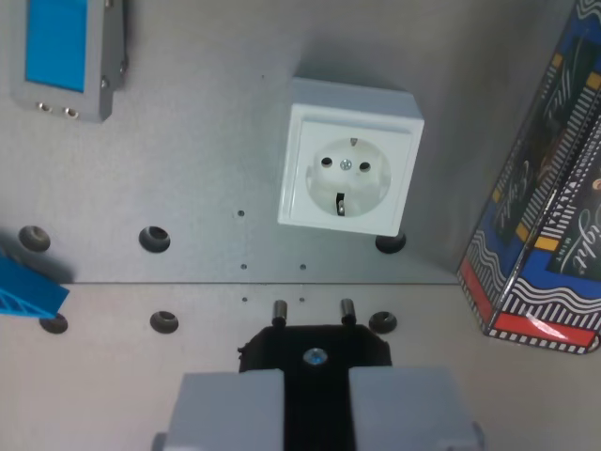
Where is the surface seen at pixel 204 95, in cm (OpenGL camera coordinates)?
(-5.0, 6.9, -29.9)

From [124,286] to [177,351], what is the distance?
0.189 feet

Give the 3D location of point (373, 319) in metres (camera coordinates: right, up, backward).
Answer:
(0.046, -0.058, -0.365)

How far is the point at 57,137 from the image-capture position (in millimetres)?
310

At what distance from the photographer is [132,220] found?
1.093 feet

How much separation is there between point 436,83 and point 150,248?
0.187 m

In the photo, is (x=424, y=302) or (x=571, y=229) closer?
(x=571, y=229)

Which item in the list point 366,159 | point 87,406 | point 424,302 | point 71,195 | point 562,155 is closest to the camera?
point 562,155

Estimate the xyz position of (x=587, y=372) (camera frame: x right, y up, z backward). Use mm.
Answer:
(191, -96, -384)

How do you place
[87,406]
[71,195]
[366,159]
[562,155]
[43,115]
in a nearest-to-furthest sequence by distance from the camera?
[562,155] < [366,159] < [43,115] < [71,195] < [87,406]

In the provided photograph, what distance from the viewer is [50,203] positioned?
1.077 feet

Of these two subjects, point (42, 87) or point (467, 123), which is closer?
point (42, 87)

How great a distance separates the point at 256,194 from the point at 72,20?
128mm

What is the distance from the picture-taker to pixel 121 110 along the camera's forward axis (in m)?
0.303

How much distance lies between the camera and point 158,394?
39.2 cm

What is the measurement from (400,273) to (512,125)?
10.6cm

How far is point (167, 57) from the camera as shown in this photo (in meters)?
0.291

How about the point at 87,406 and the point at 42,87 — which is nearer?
the point at 42,87

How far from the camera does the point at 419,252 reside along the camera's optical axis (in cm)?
34.2

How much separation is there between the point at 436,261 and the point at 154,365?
0.195 meters

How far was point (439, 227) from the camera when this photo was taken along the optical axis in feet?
1.096

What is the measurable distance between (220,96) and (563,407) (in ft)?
1.023

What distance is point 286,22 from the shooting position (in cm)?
28.2
